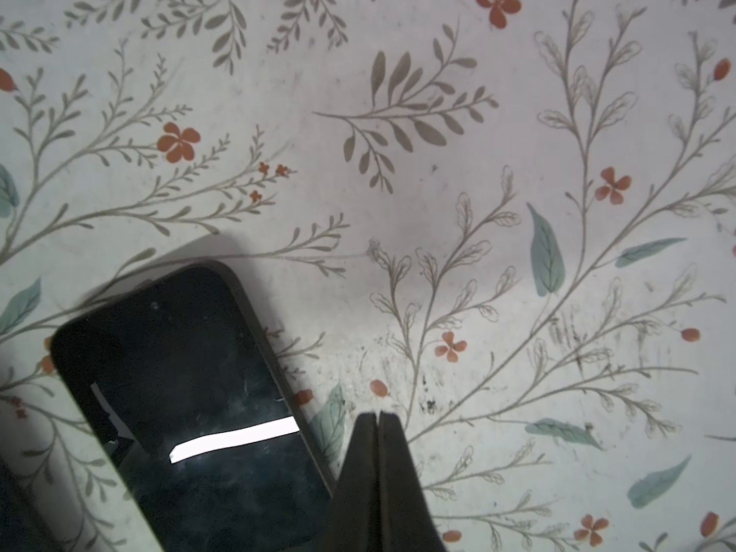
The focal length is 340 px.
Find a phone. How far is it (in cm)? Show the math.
Pixel: (168, 367)
Edges: (119, 470), (289, 388)
Size in pixels = √((289 - 119)² + (470 - 388)²) = 189 px
True size ≈ 6.9 cm
Distance = focal length × true size / size in pixels = 340 × 6.9 / 189 = 12.4 cm
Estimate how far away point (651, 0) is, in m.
0.127
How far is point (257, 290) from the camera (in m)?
0.131
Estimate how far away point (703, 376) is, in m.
0.144
